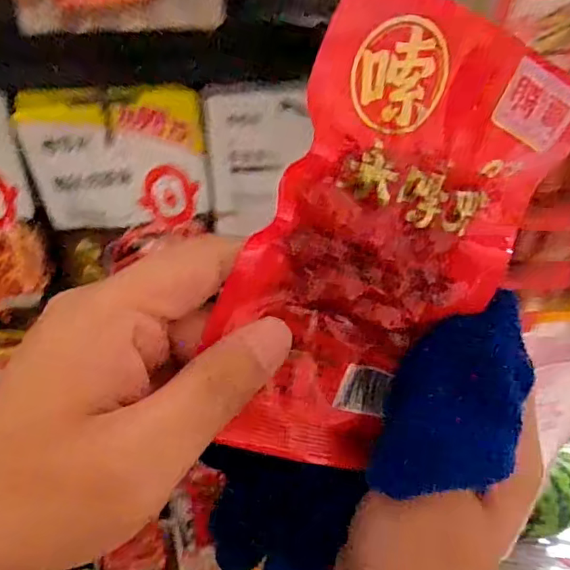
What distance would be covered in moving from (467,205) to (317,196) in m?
0.045

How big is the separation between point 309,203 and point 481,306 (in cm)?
6.5

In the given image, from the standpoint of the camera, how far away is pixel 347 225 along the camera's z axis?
0.147 m

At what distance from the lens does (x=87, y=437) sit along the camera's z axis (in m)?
0.128

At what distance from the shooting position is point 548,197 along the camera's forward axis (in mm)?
429

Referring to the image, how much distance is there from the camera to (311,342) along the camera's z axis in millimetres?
166

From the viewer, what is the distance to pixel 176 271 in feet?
0.466

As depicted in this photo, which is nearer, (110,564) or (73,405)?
(73,405)

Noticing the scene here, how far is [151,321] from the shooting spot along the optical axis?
0.457 ft

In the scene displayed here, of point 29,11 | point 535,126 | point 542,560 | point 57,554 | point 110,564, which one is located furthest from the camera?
point 542,560

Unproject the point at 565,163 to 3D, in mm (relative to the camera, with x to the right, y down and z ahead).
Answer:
(212, -90, 419)

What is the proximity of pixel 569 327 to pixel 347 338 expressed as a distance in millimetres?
513

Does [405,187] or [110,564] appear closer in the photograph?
[405,187]

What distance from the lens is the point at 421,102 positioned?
0.147 metres

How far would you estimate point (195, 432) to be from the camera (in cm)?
14.0

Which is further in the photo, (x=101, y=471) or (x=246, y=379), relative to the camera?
(x=246, y=379)

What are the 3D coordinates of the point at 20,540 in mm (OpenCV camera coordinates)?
(-68, 66, 122)

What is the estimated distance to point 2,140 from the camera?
51.5 cm

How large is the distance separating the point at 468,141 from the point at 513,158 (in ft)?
0.052

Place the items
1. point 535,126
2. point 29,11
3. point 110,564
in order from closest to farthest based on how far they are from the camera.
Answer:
point 535,126 < point 29,11 < point 110,564

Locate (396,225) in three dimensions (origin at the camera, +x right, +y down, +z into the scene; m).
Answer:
(0.031, -0.016, 0.150)

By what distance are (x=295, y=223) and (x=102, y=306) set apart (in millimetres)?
57

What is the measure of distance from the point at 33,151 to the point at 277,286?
458mm
